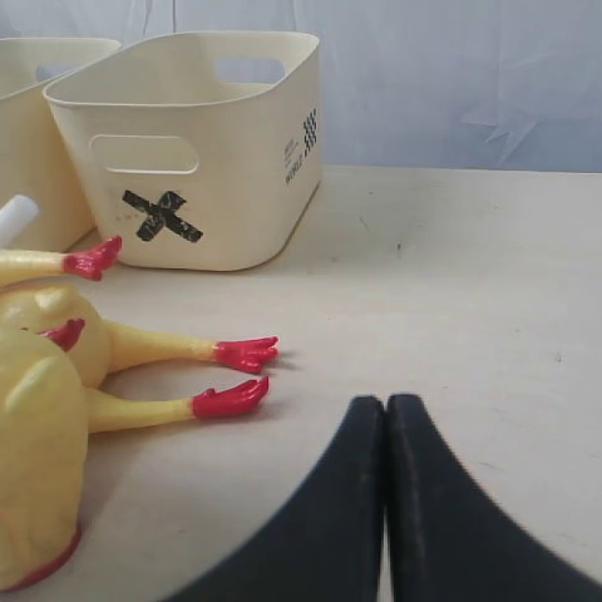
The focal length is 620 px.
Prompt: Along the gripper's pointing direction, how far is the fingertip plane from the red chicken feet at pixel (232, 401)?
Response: 8.5 inches

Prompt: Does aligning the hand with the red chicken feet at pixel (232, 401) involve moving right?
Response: nope

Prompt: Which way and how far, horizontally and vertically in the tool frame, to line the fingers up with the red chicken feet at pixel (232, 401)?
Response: 3.4 inches left, then 4.9 inches down

